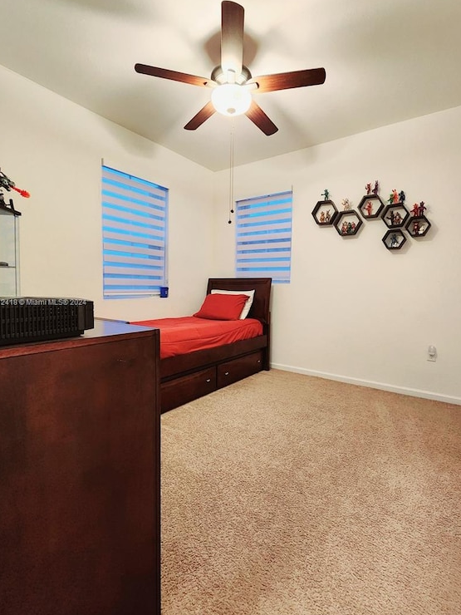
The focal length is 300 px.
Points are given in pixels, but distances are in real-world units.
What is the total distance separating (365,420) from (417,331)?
110cm

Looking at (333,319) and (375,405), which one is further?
(333,319)

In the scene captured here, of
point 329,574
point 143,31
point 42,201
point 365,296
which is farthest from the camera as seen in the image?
point 365,296

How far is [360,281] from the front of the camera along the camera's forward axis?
10.3 ft

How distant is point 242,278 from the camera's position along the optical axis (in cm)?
397

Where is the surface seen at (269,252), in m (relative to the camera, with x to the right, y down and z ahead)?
(0.52, -0.72, 3.83)

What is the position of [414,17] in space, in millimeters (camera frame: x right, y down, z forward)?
(1105, -1735, 1700)

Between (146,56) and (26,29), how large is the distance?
0.73 metres

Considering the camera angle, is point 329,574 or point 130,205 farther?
point 130,205

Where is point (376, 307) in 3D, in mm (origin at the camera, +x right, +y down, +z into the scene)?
(1530, -6, 3031)

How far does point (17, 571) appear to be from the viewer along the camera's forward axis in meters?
0.62

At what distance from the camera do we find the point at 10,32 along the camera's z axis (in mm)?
1988

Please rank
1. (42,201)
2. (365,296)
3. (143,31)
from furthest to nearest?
1. (365,296)
2. (42,201)
3. (143,31)

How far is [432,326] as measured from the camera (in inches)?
107

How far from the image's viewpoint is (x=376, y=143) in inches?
117

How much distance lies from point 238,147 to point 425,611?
385cm

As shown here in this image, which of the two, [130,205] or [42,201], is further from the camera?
[130,205]

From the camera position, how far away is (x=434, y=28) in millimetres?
1766

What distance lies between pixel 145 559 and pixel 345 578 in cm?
74

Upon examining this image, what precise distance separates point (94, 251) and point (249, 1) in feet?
7.51

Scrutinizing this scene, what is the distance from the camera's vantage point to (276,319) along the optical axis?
3.78 m

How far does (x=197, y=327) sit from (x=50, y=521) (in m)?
2.24

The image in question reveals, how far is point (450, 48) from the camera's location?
191 cm
